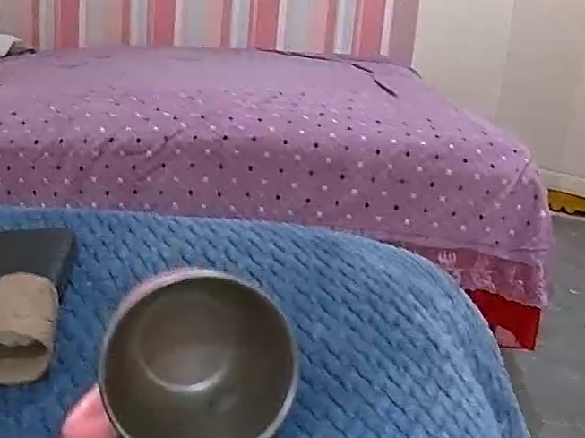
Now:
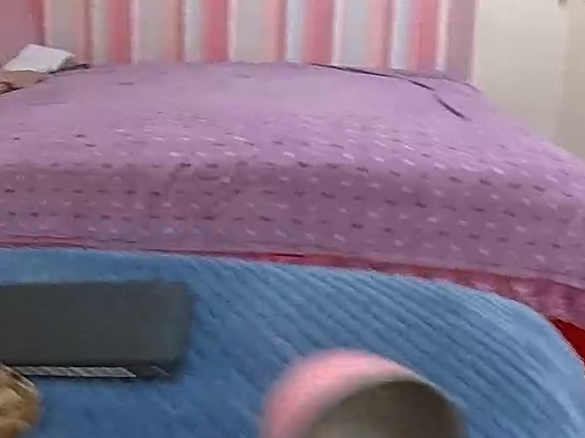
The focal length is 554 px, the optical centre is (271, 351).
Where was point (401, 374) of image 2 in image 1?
[221, 277]
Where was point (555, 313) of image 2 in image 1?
[481, 284]
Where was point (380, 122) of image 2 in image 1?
[308, 98]
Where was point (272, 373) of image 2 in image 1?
hidden
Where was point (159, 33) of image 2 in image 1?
[106, 19]
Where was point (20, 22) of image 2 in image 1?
out of view
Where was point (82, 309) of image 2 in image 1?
out of view
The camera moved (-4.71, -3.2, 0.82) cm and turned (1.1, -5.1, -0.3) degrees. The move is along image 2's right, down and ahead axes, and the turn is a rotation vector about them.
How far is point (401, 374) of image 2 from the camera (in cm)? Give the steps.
Same point in image 1: (221, 277)
Lens distortion: small
Without the rotation = (221, 277) rotated by (-1.1, 5.1, 0.3) degrees = (271, 288)
Shift in x = 271 - 401 = -130 px
Pixels from centre = 271 - 271 = 0 px
Depth = (focal length · move right - pixels from centre · move ahead) / shift = (554 · (-4.71) - 0 · 0.82) / (-130) = (-2609.34 - 0) / (-130) = -2609.34 / (-130) = 20.1 cm
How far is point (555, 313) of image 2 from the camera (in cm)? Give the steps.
Same point in image 1: (481, 284)
Lens distortion: too large to triangulate
Depth by eye ≈ 90.1 cm
